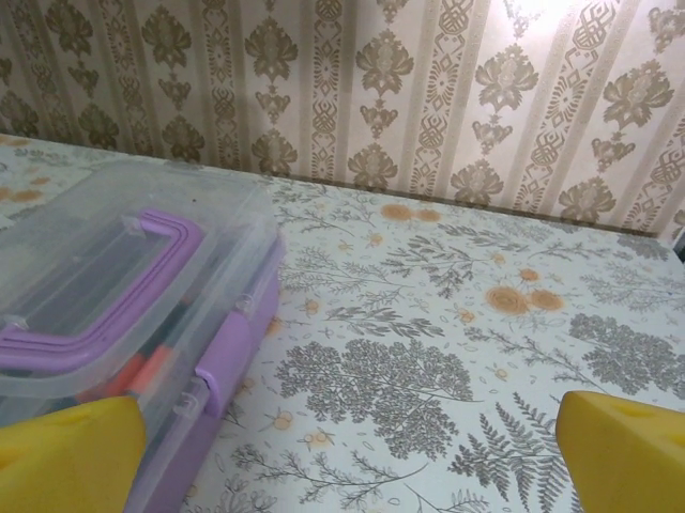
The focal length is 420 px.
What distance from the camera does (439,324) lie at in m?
0.386

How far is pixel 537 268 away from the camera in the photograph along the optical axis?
46.0 centimetres

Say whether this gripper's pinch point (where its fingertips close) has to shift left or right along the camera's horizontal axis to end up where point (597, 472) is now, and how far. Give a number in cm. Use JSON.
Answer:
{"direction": "right", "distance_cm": 4.8}

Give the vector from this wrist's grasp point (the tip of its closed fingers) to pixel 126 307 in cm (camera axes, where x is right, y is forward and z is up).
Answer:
(-11.4, 12.0, 0.9)

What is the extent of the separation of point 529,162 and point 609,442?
509mm

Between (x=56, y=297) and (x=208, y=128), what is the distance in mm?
435

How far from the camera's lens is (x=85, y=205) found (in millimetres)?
274

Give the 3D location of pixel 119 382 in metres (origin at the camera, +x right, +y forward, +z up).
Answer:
(-0.110, 0.202, -0.061)

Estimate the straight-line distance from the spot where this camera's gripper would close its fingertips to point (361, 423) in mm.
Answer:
227

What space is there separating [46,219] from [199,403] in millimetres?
151

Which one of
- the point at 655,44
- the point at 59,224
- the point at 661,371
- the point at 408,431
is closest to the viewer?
the point at 59,224

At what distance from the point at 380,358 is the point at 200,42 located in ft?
1.478

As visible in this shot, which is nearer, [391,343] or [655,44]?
[391,343]

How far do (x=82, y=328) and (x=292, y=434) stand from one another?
158 millimetres

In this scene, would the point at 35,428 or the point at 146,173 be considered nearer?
the point at 35,428

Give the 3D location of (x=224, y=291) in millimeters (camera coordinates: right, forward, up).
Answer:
(-78, 267, -22)

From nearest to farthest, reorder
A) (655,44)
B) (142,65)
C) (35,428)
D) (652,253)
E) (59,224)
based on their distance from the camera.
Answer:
1. (35,428)
2. (59,224)
3. (655,44)
4. (652,253)
5. (142,65)

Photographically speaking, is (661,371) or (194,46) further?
(194,46)

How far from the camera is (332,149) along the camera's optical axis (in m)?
0.573

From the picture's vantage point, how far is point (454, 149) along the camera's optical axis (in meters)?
0.537

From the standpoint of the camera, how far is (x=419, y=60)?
48.5cm

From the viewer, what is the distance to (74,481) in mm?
72

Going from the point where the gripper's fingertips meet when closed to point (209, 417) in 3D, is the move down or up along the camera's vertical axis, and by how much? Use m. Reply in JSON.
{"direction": "down", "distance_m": 0.064}

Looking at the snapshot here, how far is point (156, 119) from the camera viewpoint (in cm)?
60.2

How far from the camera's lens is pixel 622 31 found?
0.427 metres

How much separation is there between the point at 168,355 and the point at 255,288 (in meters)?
0.083

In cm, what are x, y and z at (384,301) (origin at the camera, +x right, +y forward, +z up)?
(3.8, 40.5, -4.4)
